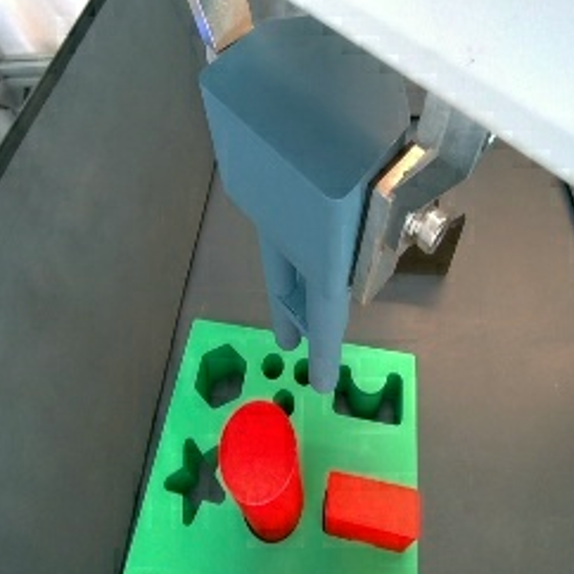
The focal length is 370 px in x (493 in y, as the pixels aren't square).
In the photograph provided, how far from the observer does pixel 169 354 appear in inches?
17.22

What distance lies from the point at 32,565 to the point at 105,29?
0.47 metres

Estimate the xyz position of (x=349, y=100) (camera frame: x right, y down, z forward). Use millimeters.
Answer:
(22, -49, 129)

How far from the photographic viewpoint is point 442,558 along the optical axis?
1.080ft

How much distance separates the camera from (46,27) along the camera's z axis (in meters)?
0.76

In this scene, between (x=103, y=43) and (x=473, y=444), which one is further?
(x=103, y=43)

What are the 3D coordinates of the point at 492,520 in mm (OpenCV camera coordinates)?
(186, 159, 340)

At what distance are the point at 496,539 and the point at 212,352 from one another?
0.29 metres

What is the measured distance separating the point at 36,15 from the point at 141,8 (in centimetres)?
38.4

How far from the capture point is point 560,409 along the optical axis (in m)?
0.38

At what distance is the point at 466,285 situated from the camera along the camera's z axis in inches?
17.75

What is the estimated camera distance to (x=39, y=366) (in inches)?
13.07

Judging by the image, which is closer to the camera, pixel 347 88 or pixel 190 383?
pixel 347 88

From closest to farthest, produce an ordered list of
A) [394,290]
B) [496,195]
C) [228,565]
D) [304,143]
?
[304,143] → [228,565] → [394,290] → [496,195]

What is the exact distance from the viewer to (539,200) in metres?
0.50

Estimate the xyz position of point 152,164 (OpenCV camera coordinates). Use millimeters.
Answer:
(-177, -121, 484)

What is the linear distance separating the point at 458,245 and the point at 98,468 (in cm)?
45.3

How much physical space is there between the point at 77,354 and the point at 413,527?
0.32 m

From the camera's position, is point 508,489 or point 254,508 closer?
point 254,508

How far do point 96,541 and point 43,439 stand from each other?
0.275 ft

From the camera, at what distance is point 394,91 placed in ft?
0.42

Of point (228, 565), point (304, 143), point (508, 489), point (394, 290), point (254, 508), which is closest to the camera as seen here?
point (304, 143)

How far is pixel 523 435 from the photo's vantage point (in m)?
0.37
